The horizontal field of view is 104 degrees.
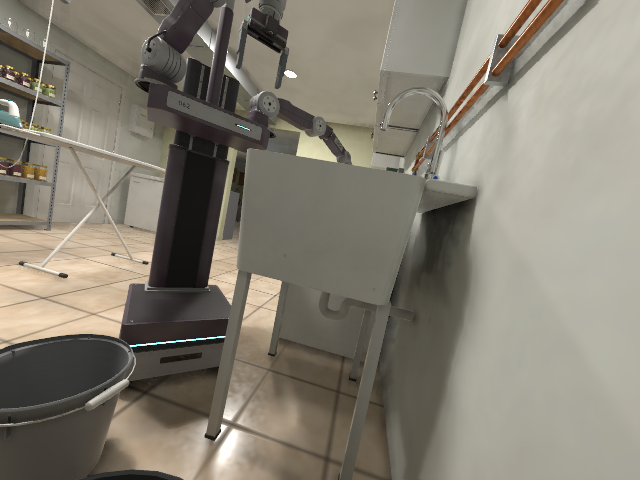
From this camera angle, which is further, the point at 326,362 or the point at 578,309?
the point at 326,362

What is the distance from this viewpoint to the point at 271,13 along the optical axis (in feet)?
2.290

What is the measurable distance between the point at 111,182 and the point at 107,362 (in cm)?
411.8

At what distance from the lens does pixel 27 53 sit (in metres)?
2.581

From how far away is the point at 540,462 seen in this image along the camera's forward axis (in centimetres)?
26.7

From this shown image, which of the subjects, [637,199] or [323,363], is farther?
[323,363]

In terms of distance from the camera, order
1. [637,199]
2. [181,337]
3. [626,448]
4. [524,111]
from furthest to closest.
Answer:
[181,337], [524,111], [637,199], [626,448]

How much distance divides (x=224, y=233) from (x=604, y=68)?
4731 mm

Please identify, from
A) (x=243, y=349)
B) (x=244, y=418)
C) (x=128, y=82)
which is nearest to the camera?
(x=244, y=418)

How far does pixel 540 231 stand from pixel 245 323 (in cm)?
149.7

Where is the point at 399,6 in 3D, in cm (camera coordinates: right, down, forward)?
(37.8, -110.9, 118.4)

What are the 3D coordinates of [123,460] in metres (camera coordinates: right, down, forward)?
(-0.508, 0.570, 0.644)

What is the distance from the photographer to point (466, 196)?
586 millimetres

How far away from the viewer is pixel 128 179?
397.4 centimetres

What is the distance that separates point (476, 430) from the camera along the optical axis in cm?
38.9

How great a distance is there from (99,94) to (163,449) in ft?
14.636

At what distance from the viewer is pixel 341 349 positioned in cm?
134.4

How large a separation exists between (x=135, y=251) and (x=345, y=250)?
280.2cm

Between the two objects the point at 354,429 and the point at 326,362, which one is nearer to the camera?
the point at 354,429

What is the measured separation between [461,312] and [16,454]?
0.913 metres

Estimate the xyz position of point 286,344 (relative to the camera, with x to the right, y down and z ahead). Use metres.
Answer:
(-0.185, 0.577, 1.377)

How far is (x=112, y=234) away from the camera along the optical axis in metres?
3.175

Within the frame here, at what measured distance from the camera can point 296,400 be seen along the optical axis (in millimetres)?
976
